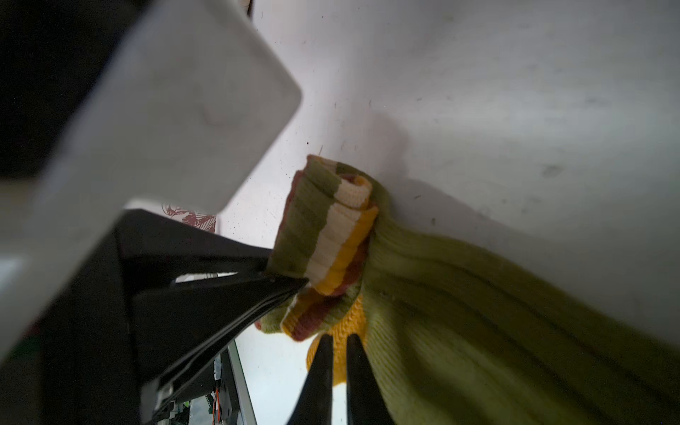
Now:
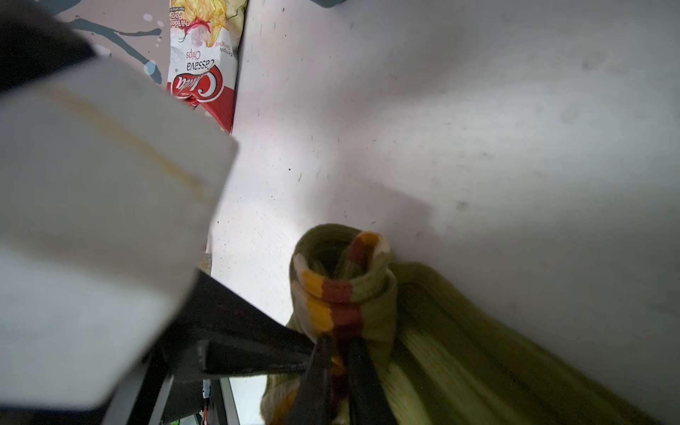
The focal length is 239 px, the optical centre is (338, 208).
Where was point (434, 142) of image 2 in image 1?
[511, 93]
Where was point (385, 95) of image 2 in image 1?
[437, 41]
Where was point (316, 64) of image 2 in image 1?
[341, 20]
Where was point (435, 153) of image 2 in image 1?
[513, 107]
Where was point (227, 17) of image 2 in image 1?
out of view
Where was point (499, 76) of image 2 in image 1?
out of view
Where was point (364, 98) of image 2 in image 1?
[406, 51]
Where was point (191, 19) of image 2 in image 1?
out of view
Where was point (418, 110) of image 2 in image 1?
[487, 54]
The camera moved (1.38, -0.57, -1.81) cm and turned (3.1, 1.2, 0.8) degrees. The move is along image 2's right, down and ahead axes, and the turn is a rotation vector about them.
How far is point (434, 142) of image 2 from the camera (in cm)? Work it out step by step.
In image 1: (511, 93)
Lens distortion: small
With the camera's turn undone = (511, 93) rotated by (-3.1, -1.2, -0.8) degrees = (498, 108)
Shift in x = 498 - 434 = 64 px
Pixels from centre = 498 - 338 = 160 px
Depth = (focal length · move right - pixels from centre · move ahead) / shift = (239 · 1.38 - 160 · (-1.81)) / 64 = (329.82 - (-289.6)) / 64 = 619.42 / 64 = 9.7 cm
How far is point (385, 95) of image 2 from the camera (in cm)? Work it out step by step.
In image 1: (437, 41)
Lens distortion: small, but non-square pixels can throw off triangulation
Depth ≈ 12.0 cm
